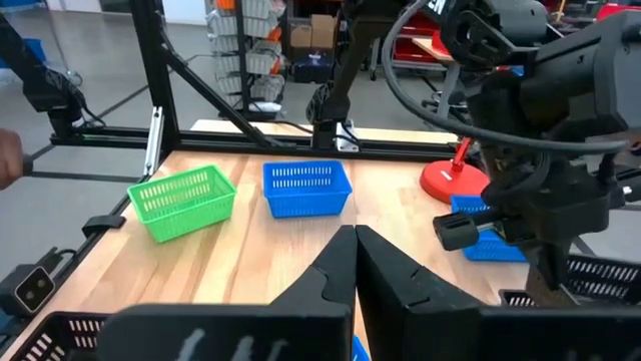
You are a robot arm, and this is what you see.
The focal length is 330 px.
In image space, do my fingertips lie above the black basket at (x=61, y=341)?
yes
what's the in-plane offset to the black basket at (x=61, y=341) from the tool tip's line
left: 295 mm and down: 228 mm
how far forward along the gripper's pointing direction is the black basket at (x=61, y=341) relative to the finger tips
169 mm
